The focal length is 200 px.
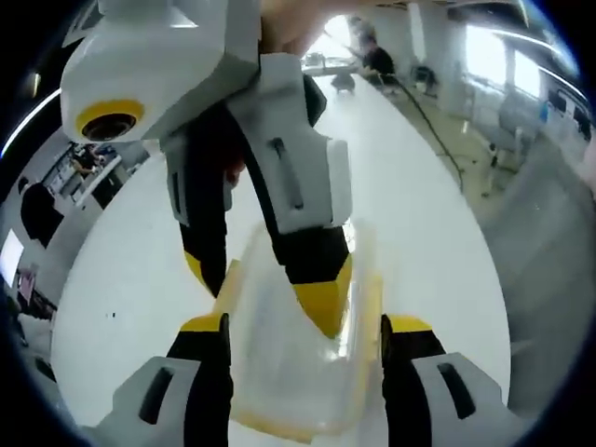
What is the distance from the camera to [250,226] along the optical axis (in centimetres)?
28.1

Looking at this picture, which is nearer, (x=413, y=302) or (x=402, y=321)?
(x=402, y=321)

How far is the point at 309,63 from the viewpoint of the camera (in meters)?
2.489

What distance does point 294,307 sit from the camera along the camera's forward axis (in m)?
0.192

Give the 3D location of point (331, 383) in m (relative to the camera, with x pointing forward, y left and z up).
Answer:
(0.134, -0.025, -0.143)

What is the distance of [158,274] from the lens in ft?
0.818

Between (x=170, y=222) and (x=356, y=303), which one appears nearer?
(x=356, y=303)

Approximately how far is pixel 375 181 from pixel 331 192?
262 mm

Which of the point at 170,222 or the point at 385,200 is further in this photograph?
the point at 170,222

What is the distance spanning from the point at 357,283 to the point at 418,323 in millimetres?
117

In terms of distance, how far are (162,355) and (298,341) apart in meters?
0.184

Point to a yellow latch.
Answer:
(226, 279)

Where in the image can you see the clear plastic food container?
(279, 372)

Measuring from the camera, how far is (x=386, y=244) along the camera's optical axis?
22.2cm

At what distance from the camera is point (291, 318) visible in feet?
0.605

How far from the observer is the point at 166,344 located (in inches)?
6.75

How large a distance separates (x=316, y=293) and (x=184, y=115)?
3.83 inches

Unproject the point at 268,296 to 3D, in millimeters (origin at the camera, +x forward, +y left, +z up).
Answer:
(205, 39, -80)

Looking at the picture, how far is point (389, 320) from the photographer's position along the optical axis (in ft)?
0.291
